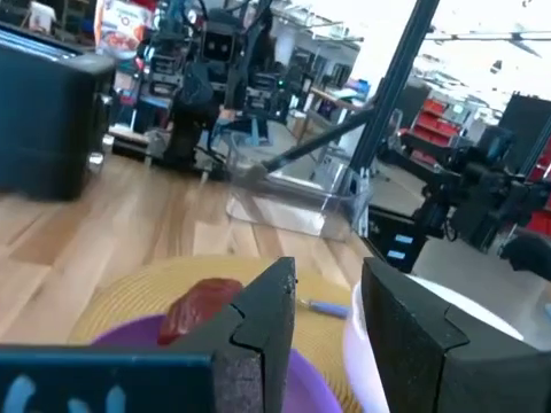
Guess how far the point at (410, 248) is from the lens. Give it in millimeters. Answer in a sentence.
Measured from the camera, the point at (410, 248) is 889 mm away.
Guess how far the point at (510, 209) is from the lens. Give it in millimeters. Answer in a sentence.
Measured from the camera, the point at (510, 209) is 708 mm away.
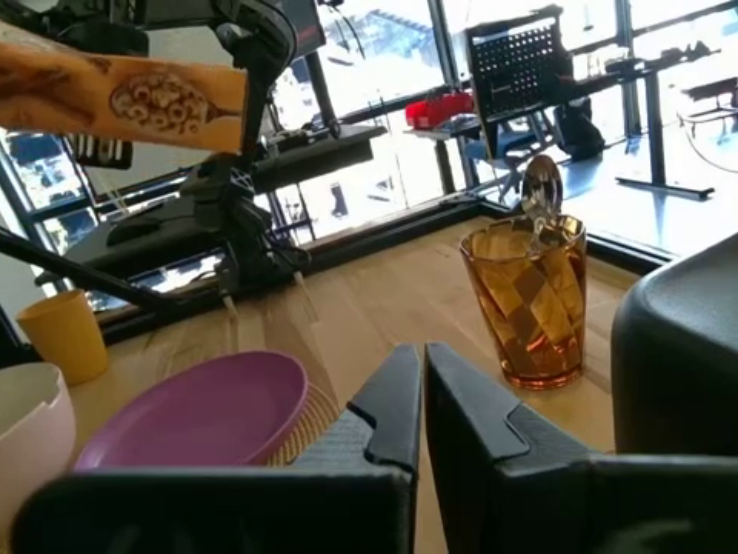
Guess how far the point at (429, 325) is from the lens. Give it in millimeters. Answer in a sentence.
Measured from the camera, the point at (429, 325) is 512 mm away.
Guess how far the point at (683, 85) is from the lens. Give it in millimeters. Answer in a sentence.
Measured from the camera, the point at (683, 85) is 3514 mm away.
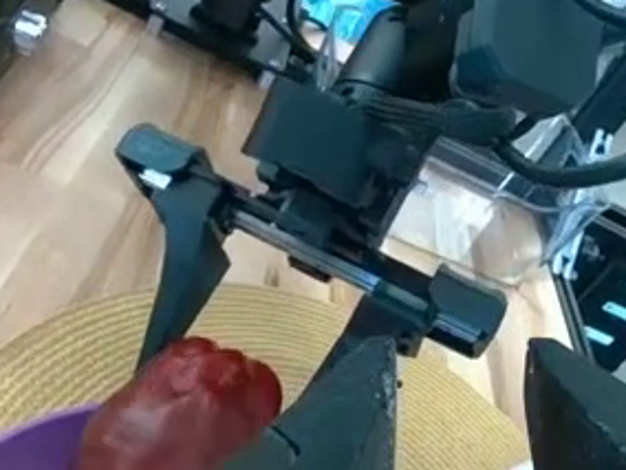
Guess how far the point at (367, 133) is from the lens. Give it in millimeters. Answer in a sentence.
Measured from the camera, the point at (367, 133) is 268 mm away.
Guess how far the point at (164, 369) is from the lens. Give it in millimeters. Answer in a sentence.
Measured from the camera, the point at (164, 369) is 285 mm away.
